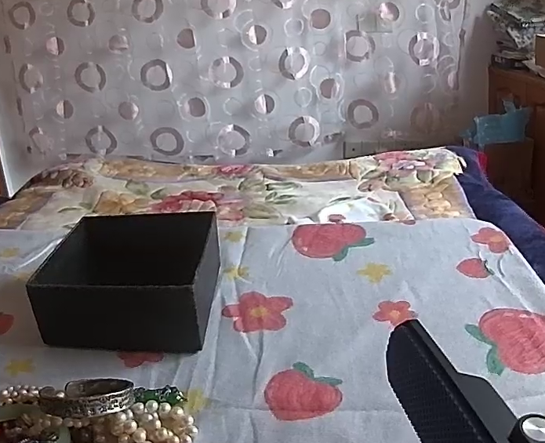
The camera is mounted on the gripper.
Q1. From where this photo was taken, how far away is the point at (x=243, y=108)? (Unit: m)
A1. 2.191 metres

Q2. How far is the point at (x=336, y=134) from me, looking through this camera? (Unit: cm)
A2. 224.5 centimetres

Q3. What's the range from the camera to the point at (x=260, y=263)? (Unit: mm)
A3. 450 millimetres

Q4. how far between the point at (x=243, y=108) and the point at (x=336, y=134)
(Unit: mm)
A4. 455 millimetres

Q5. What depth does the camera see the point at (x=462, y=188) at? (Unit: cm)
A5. 124.2 centimetres

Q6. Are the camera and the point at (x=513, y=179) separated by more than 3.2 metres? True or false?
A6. false

